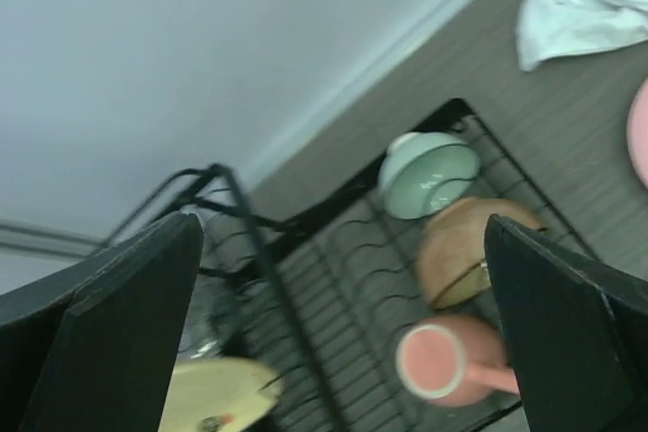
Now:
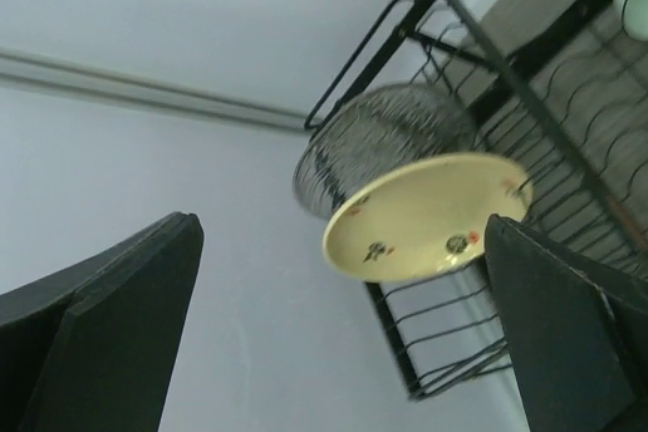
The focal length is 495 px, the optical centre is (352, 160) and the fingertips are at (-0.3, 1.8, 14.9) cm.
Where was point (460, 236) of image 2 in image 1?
[213, 418]
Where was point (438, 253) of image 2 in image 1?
out of view
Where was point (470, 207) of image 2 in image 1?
[222, 394]
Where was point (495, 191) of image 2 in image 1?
[246, 381]
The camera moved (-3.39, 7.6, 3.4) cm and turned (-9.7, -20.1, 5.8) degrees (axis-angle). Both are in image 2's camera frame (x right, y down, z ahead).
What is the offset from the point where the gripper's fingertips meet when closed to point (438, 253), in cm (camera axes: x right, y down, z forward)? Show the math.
Same point in image 1: out of view, so can't triangulate
Estimated depth ≈ 39.6 cm
Right of the camera = (x - centre x) · depth / focal length = (438 - 352) · 39.6 / 495 = 6.9 cm
Down from the camera = (y - centre y) · depth / focal length = (253 - 160) · 39.6 / 495 = 7.4 cm
Offset = (right, down, depth) - fingertips = (6.9, 7.4, 39.6) - (-0.3, 1.8, 14.9) = (7.2, 5.6, 24.7) cm
Between the fingers? no
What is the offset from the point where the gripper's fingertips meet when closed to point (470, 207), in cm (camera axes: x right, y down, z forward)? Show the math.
Same point in image 1: (222, 394)
Lens distortion: small
With the camera's turn undone = (222, 394) rotated by (9.7, 20.1, -5.8) degrees = (419, 296)
Disparity in y = 296 - 207 = 89 px
Pixels from centre = 296 - 160 = 136 px
Depth = (focal length · move down - pixels from centre · move ahead) / disparity = (495 · 7.6 - 136 · 3.4) / 89 = (3762 - 462.4) / 89 = 3299.6 / 89 = 37.1 cm
Right of the camera = (x - centre x) · depth / focal length = (470 - 352) · 37.1 / 495 = 8.8 cm
Down from the camera = (y - centre y) · depth / focal length = (207 - 160) · 37.1 / 495 = 3.5 cm
Offset = (right, down, depth) - fingertips = (8.8, 3.5, 37.1) - (-0.3, 1.8, 14.9) = (9.1, 1.7, 22.2) cm
Between the fingers? no
